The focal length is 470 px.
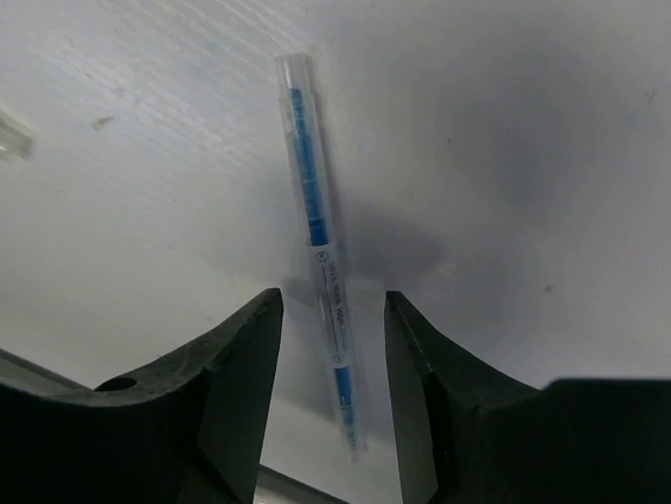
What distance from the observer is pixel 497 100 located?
123mm

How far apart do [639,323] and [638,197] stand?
47 millimetres

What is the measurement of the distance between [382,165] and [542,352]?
8.9 centimetres

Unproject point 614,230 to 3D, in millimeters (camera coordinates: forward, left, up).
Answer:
(138, -85, 6)

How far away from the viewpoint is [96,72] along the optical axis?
5.12 inches

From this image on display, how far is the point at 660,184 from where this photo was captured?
0.130 meters

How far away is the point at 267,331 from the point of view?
129mm

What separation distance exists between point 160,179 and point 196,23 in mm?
47

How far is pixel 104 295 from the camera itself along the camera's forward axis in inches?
6.63

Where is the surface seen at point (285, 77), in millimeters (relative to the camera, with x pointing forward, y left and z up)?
(125, 14, 47)

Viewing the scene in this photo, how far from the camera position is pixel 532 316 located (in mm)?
155

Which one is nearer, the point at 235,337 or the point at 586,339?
the point at 235,337

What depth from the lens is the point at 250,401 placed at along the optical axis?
4.29 inches

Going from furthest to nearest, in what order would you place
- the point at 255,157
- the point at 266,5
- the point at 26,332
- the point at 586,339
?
the point at 26,332 → the point at 586,339 → the point at 255,157 → the point at 266,5

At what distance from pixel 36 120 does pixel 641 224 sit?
0.603ft

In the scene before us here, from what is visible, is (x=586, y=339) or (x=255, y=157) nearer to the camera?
(x=255, y=157)

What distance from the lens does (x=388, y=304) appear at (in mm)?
136

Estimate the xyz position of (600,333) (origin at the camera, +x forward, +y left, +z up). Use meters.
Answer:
(0.156, -0.091, -0.028)

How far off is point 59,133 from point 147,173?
28 millimetres

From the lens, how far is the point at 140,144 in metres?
0.139

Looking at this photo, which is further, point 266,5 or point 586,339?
point 586,339

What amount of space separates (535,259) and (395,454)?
0.103 m

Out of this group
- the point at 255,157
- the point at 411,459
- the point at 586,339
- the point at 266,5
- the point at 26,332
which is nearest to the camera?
the point at 411,459
